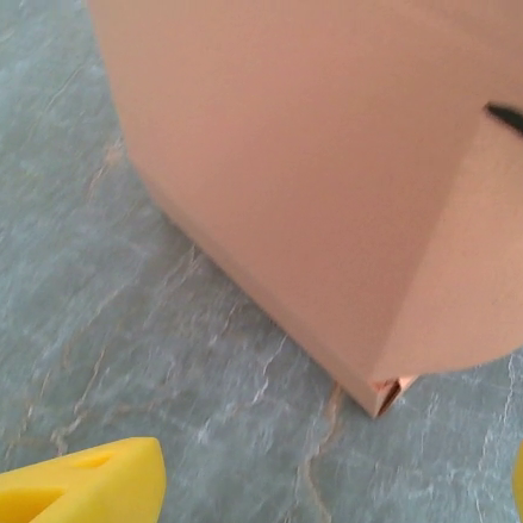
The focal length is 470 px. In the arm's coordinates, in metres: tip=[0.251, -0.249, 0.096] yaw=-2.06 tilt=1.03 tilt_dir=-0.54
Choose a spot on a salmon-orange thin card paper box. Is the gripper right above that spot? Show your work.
Salmon-orange thin card paper box: pixel (316, 179)
Spot straight below the gripper: (322, 518)
Offset right in the picture ≈ -0.006 m
Offset up in the picture ≈ 0.060 m
Picture right, in the arm's axes = (cos(yaw), sin(yaw)) = (cos(-2.06), sin(-2.06)) = (-0.470, -0.883)
Picture up, in the arm's axes = (-sin(yaw), cos(yaw)) = (0.883, -0.470)
Move = offset right × picture right + offset up × picture up = -0.006 × (-0.470, -0.883) + 0.060 × (0.883, -0.470) = (0.056, -0.023) m
Target = tip + move = (0.251, -0.249) + (0.056, -0.023) = (0.307, -0.272) m
Length of the move = √(0.056² + (-0.023)²) = 0.061 m
Lined up (within 0.02 m)? 0.061 ≥ 0.02, so no
